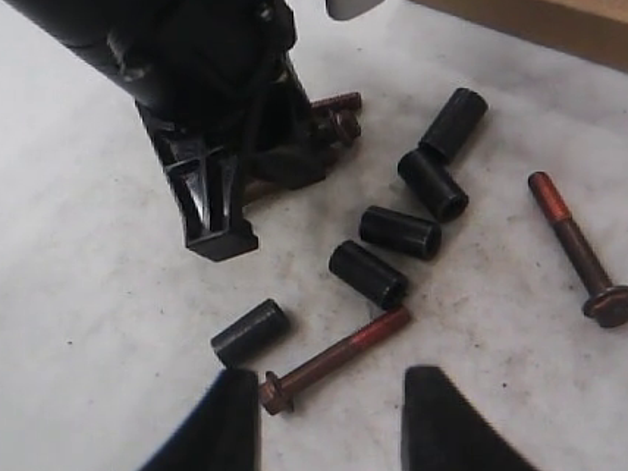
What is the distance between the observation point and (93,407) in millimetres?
363

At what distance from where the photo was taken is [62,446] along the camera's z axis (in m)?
0.360

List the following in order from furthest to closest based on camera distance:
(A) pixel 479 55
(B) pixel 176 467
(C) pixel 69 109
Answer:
(C) pixel 69 109 → (A) pixel 479 55 → (B) pixel 176 467

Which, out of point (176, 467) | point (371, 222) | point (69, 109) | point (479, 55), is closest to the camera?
point (176, 467)

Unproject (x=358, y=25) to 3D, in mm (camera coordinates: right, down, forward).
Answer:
(25, -118, 401)

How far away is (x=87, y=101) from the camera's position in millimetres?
456

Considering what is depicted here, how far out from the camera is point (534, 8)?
1.072ft

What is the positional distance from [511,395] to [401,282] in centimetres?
6.4

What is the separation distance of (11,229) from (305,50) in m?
0.206

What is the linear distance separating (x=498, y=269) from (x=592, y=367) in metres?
0.056

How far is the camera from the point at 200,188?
0.265 m

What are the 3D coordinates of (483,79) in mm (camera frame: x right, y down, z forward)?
(85, -78, 357)

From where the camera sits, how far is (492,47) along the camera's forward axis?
1.192ft

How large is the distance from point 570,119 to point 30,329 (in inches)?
11.85

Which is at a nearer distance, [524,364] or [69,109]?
[524,364]

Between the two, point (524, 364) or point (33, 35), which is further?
point (33, 35)

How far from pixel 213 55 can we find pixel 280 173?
0.092m

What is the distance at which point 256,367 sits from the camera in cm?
33.6

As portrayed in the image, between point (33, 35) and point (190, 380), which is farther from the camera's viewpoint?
point (33, 35)

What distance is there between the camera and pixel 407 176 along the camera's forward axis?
33.2cm

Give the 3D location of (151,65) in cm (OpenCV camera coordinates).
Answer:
(-5.3, -5.5, 23.4)

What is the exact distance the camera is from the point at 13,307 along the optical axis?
41.0 centimetres

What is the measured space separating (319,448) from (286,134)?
0.135 meters
